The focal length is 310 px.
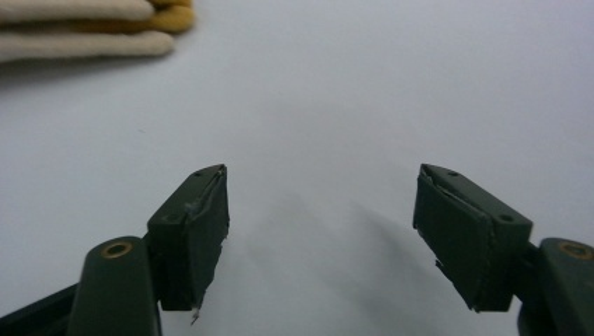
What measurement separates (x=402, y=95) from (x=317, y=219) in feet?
0.279

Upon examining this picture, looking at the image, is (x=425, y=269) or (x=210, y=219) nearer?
(x=210, y=219)

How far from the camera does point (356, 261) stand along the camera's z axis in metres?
0.113

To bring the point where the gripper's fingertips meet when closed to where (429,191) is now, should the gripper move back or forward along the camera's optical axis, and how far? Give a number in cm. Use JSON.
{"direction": "back", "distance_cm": 2.4}

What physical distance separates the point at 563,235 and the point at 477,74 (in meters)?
0.095

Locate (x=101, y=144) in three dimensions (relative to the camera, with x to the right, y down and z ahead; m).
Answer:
(-0.090, -0.011, 0.140)

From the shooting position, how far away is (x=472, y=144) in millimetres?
144

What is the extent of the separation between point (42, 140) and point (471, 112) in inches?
8.26

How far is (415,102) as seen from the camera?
158 mm

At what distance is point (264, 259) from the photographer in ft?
0.370

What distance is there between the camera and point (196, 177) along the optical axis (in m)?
0.088

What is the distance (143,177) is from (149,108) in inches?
1.62

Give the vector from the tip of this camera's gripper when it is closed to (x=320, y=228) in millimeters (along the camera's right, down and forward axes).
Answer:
(1, 15, 7)

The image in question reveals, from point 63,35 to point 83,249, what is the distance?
0.114 meters

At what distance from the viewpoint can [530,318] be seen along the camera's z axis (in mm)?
63

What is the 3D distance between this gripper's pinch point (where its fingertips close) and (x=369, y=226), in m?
0.026

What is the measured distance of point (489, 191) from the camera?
0.131 meters

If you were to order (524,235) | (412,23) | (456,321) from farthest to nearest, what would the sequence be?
(412,23)
(456,321)
(524,235)

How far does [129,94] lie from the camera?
15.9 cm

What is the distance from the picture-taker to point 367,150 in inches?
5.54

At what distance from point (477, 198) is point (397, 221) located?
0.050 meters

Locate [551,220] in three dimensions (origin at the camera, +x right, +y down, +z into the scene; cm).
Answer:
(10.5, 2.1, 12.4)

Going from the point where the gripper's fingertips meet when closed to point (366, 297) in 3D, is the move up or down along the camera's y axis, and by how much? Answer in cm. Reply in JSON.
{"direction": "down", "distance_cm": 3.7}

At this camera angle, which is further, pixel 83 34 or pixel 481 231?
pixel 83 34

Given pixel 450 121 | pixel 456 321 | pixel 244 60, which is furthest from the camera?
pixel 244 60

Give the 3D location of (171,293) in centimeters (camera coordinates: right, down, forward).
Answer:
(-2.8, 2.8, 6.9)

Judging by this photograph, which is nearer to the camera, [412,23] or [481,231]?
[481,231]
